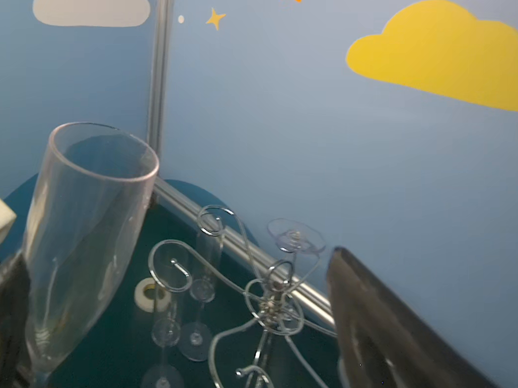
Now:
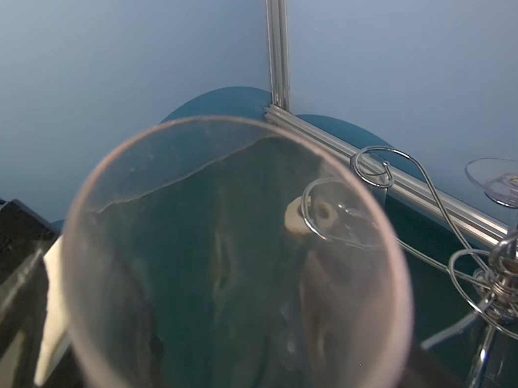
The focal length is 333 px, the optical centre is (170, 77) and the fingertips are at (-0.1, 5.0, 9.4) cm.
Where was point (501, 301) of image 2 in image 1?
[271, 311]
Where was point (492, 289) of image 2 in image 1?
[267, 303]
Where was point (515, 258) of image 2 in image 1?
[278, 280]
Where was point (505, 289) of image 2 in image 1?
[273, 302]
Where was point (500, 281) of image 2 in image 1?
[271, 297]
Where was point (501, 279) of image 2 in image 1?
[271, 295]
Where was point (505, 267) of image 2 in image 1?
[273, 287]
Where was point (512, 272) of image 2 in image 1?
[276, 289]
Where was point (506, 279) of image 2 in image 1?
[274, 295]
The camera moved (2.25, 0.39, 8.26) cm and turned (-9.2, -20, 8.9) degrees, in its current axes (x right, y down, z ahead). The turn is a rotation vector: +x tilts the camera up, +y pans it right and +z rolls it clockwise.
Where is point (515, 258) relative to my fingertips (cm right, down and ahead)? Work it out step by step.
Match in image 1: (278, 280)
Lens distortion: small
Corrected for the turn = (278, 280) rotated by (9.2, 20, -8.9) degrees = (445, 216)
Shift in x = 445 - 515 = -70 px
Pixels from centre = 445 - 170 = 275 px
Depth = (focal length · move right - pixels from centre · move ahead) / shift = (333 · 2.25 - 275 · 8.26) / (-70) = (749.25 - 2271.5) / (-70) = -1522.25 / (-70) = 21.7 cm
Right of the camera ≈ 22.5 cm
Down from the camera ≈ 11.2 cm
From the fingertips = (right, down, depth) - fingertips = (22.5, 11.2, 21.7) - (-0.1, 5.0, 9.4) = (22.6, 6.2, 12.3) cm
Between the fingers? no
